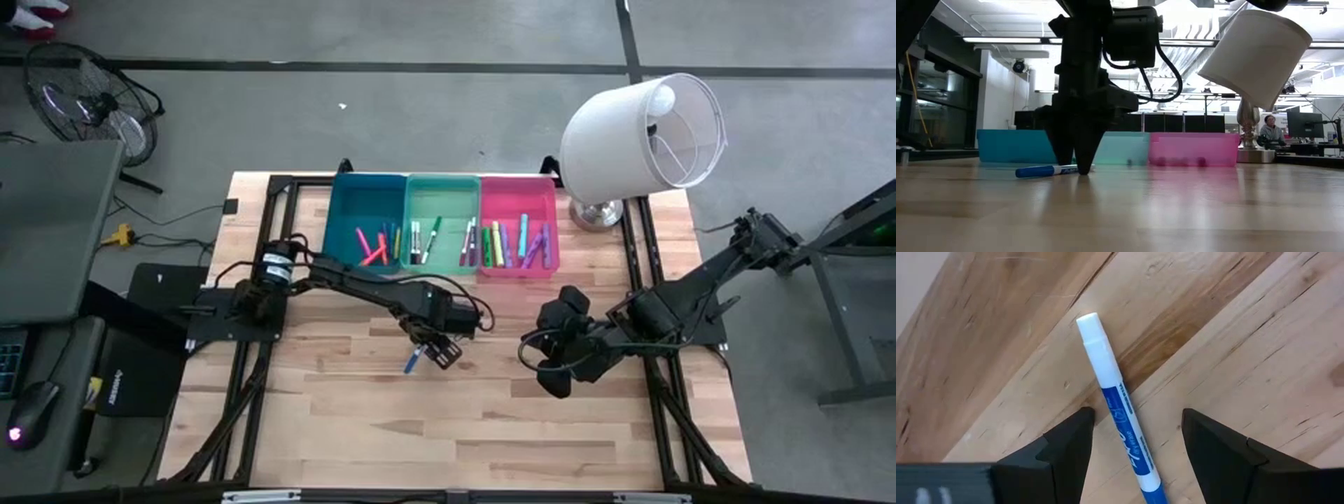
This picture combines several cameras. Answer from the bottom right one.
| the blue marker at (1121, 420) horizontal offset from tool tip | left: 1 cm |
